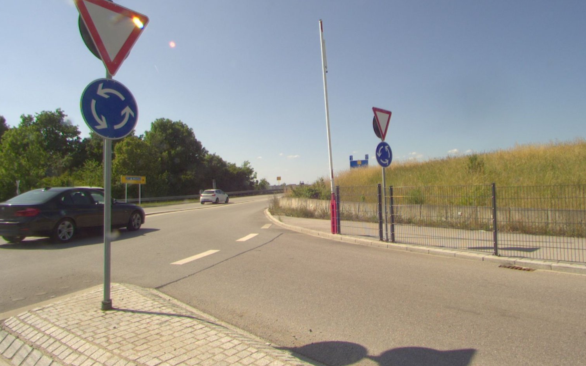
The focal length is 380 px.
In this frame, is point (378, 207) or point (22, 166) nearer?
point (378, 207)

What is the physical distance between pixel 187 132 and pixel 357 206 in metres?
56.6

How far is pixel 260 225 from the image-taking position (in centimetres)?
1383

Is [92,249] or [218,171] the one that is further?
[218,171]

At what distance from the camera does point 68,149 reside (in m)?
61.9

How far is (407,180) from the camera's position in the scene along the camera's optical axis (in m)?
19.8

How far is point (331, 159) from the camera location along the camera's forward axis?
10.8 m

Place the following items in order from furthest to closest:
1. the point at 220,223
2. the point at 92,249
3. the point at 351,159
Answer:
the point at 351,159, the point at 220,223, the point at 92,249

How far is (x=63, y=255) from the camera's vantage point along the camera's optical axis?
8250 mm

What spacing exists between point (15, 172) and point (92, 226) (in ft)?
128

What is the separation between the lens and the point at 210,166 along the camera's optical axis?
66354 mm

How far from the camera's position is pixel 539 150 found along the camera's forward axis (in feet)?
66.9

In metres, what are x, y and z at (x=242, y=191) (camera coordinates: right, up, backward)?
(-8.31, -1.33, -63.49)

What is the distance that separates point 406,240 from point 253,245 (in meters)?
3.87

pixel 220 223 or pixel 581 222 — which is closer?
pixel 581 222

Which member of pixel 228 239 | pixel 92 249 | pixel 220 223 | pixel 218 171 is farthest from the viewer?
pixel 218 171

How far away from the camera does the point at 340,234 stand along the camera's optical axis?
10.3 meters

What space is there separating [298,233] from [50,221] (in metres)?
6.50

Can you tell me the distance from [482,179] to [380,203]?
531 centimetres

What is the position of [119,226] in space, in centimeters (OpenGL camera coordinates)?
(-540, -129, -1215)

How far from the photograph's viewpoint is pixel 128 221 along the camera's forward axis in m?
12.5

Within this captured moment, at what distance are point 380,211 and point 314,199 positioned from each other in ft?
21.5

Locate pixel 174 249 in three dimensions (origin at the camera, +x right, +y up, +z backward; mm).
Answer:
(-2680, -1442, -8820)
